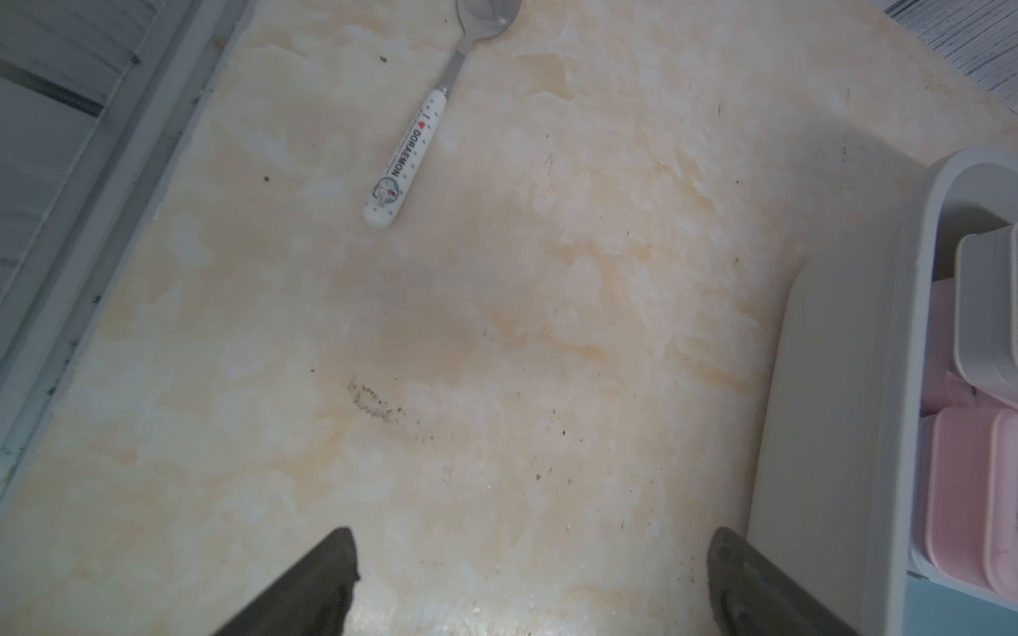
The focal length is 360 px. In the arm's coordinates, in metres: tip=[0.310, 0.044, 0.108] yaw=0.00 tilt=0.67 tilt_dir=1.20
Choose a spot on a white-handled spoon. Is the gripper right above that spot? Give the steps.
White-handled spoon: at (407, 148)
Where the gripper would land: (470, 466)
Gap right in the image ≈ -0.037 m
Gap up in the image ≈ 0.156 m
Image right, in the arm's axes = (cos(yaw), sin(yaw)) = (cos(0.00), sin(0.00)) = (1.000, 0.000)
Image up, in the arm's axes = (-sin(yaw), cos(yaw)) = (0.000, 1.000)
Move = gap right × image right + gap up × image up = -0.037 × (1.000, 0.000) + 0.156 × (0.000, 1.000) = (-0.037, 0.156) m
Target = tip + move = (0.310, 0.044) + (-0.037, 0.156) = (0.273, 0.200) m
Length of the move = √((-0.037)² + 0.156²) = 0.160 m
Lined up (within 0.02 m)? 0.160 ≥ 0.02, so no
